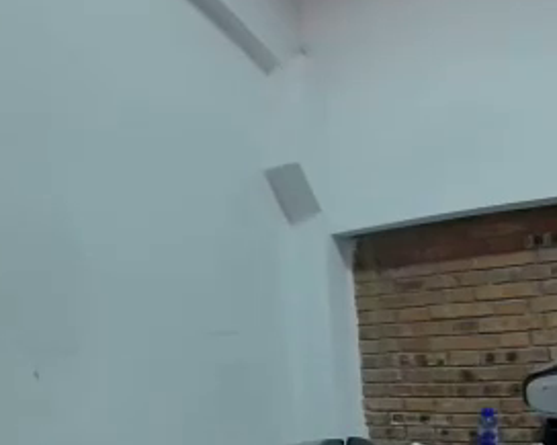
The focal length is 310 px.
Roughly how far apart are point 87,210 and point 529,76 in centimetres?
163.1

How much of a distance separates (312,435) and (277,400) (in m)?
0.240

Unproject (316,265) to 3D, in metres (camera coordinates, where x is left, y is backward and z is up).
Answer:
(-0.154, -1.278, -0.176)

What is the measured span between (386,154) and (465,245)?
52.7cm

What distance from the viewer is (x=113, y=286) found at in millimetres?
735

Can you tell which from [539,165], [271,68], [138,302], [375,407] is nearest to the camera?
[138,302]

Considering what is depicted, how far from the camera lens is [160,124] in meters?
0.957

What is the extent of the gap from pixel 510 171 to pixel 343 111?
0.822 meters

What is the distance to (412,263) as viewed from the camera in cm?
127.8

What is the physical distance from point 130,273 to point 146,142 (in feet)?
1.227

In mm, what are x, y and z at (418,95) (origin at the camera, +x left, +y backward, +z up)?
(-601, -1306, 598)

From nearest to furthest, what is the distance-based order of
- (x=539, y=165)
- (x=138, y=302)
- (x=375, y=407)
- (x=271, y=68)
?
(x=138, y=302) → (x=539, y=165) → (x=375, y=407) → (x=271, y=68)

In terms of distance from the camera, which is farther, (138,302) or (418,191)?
(418,191)

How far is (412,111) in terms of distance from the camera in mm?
1303

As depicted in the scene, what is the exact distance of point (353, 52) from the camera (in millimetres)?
1572

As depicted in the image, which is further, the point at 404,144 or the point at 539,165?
the point at 404,144

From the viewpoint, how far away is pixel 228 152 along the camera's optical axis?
118.3cm

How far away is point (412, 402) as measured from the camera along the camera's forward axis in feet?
3.622

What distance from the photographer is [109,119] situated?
0.824 meters

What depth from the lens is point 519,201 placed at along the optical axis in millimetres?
967

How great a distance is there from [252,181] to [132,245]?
22.83 inches

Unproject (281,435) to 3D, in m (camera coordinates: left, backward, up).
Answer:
(0.019, -1.029, -0.813)

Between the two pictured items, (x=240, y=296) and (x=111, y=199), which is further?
(x=240, y=296)
